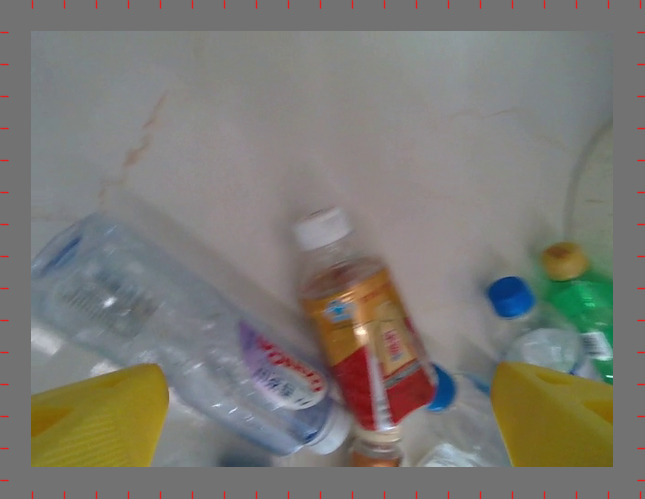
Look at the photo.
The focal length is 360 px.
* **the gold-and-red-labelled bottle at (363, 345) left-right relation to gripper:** Right.
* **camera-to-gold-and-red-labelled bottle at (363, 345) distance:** 19 centimeters.
